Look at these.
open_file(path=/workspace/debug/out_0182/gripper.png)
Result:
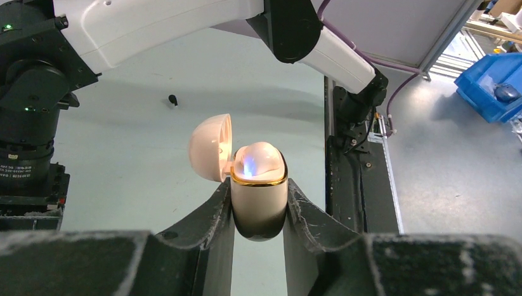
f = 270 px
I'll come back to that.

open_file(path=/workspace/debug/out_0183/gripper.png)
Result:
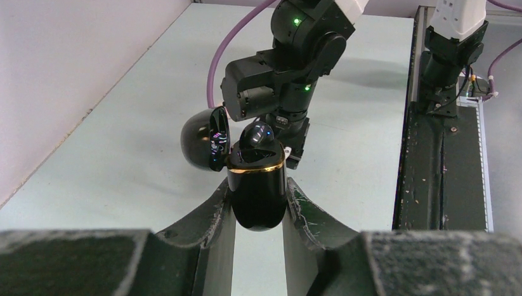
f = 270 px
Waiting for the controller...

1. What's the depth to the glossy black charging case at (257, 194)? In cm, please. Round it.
10 centimetres
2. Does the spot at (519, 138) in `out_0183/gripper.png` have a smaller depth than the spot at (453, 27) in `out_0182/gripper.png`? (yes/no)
yes
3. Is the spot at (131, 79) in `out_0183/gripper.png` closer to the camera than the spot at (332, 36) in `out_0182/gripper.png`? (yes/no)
no
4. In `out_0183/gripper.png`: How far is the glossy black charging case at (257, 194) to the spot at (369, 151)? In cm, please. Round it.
46 centimetres
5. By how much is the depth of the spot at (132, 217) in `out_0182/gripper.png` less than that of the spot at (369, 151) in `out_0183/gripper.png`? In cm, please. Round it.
10 centimetres
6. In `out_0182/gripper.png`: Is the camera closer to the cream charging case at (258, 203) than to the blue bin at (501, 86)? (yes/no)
yes
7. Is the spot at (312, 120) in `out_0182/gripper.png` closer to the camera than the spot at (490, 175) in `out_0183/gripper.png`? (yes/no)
no
